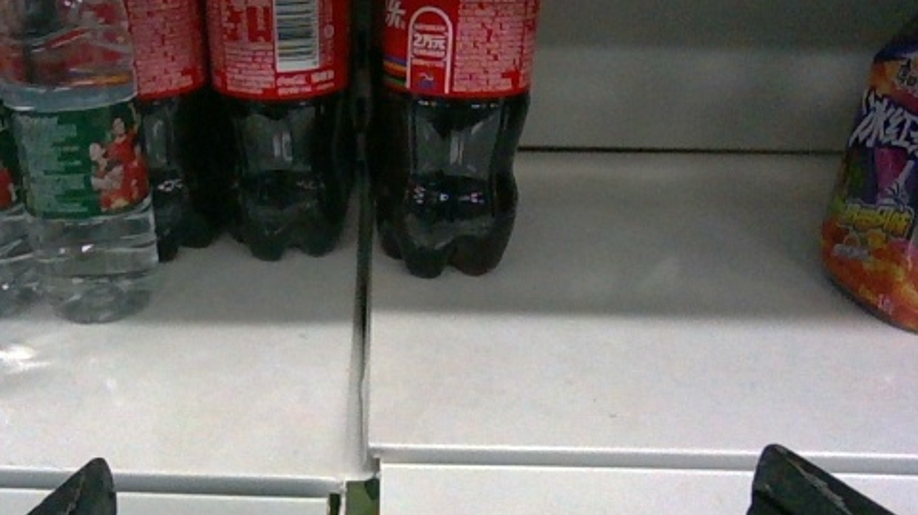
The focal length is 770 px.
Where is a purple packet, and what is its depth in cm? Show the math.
Location: (897, 193)
Opposite edges: (886, 44), (886, 321)
Apparent size = 321 − 44 = 277 px
True size ≈ 13.9 cm
Depth = focal length × true size ÷ apparent size = 770 × 13.9 ÷ 277 = 38.6 cm
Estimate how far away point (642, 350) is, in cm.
37.3
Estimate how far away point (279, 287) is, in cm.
44.1
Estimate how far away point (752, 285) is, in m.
0.428
